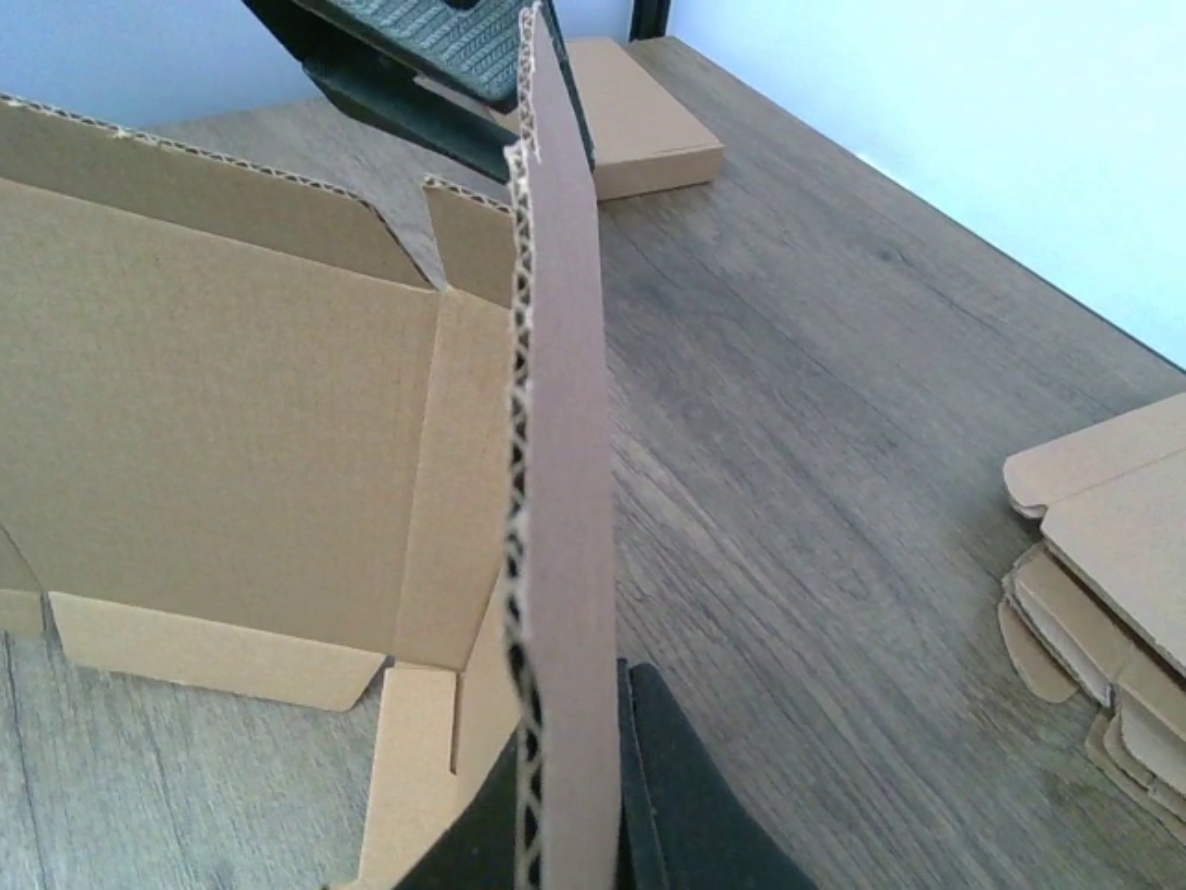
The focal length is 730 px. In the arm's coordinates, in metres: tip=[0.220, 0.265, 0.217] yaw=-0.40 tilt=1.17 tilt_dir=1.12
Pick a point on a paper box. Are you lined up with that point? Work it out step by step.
Paper box: pixel (269, 458)
Where the gripper would land if it went straight down: below the image
Gap right in the image ~ -0.082 m
Gap up in the image ~ 0.088 m
Image right, in the arm's axes = (cos(yaw), sin(yaw)) = (cos(-0.40), sin(-0.40)) = (0.921, -0.389)
Image up, in the arm's axes = (-sin(yaw), cos(yaw)) = (0.389, 0.921)
Move = gap right * image right + gap up * image up = -0.082 * (0.921, -0.389) + 0.088 * (0.389, 0.921) = (-0.041, 0.113) m
New position = tip + move = (0.220, 0.265) + (-0.041, 0.113) = (0.179, 0.378) m
Length of the move = sqrt((-0.041)**2 + 0.113**2) = 0.120 m
Lined up (within 0.02 m)? 0.120 >= 0.02, so no
